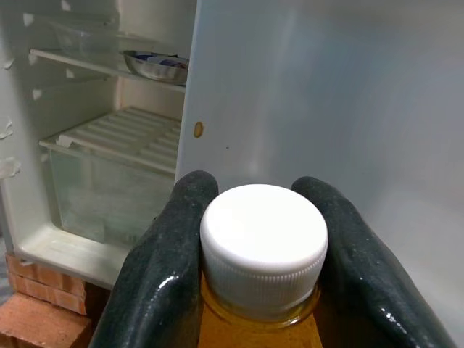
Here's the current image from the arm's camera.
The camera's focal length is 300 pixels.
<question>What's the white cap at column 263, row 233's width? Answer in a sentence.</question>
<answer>Width-wise, the white cap at column 263, row 233 comes in at 26 mm.</answer>
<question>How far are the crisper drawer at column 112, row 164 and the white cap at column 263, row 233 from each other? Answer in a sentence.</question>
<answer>A string stretched from the crisper drawer at column 112, row 164 to the white cap at column 263, row 233 would measure 570 mm.</answer>
